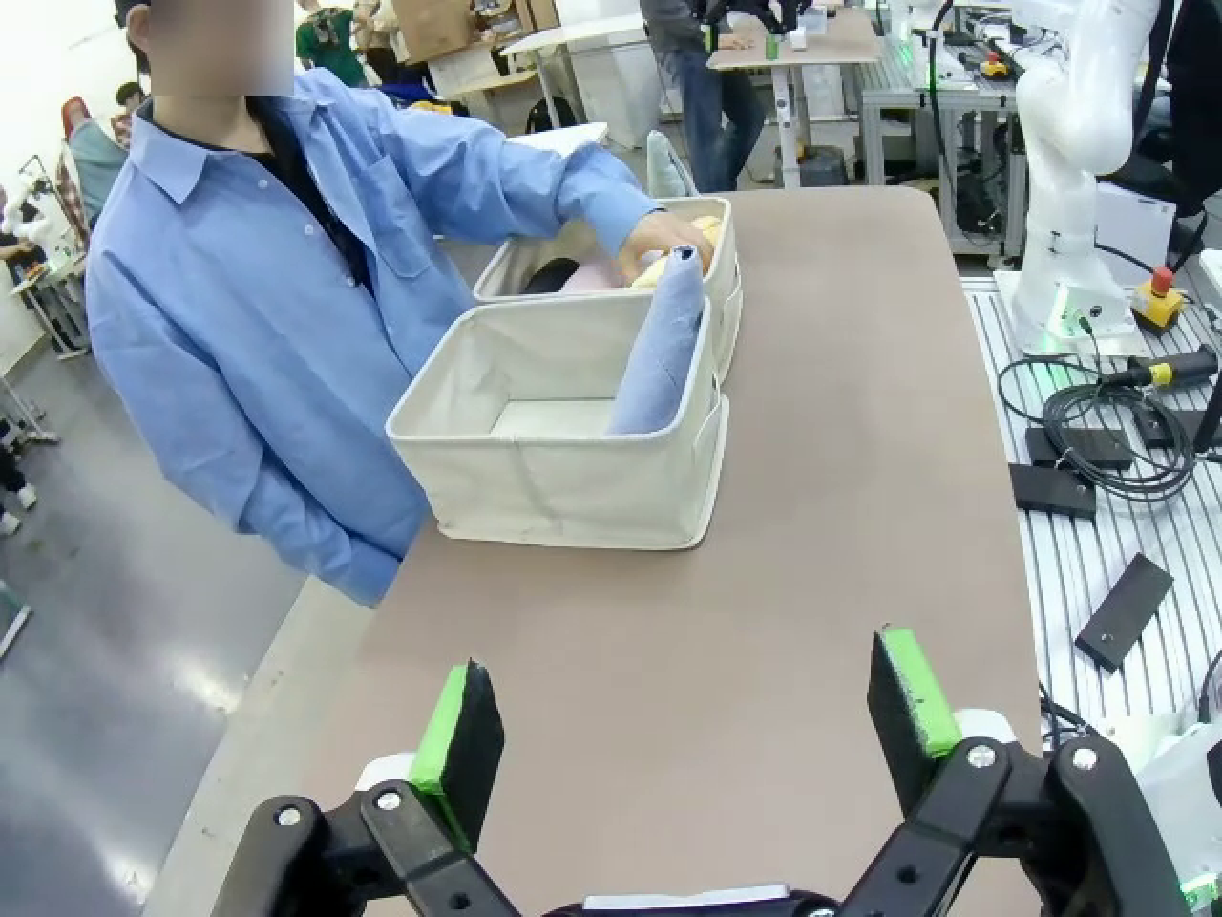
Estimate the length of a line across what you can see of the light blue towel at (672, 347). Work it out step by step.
Physical span ≈ 5.4 cm
Edges: (638, 336), (692, 354)
Span in the image = sqrt((692 - 638)^2 + (354 - 336)^2) = 57 px
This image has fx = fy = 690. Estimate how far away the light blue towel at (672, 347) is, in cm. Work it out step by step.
Distance = focal length * physical span / span in the image = 690 * 5.4 / 57 = 65.4 cm
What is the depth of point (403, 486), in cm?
74.5
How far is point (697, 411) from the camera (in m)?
0.594
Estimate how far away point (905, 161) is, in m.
2.714
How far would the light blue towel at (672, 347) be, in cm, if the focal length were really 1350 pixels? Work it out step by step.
Distance = focal length * physical span / span in the image = 1350 * 5.4 / 57 = 127.9 cm
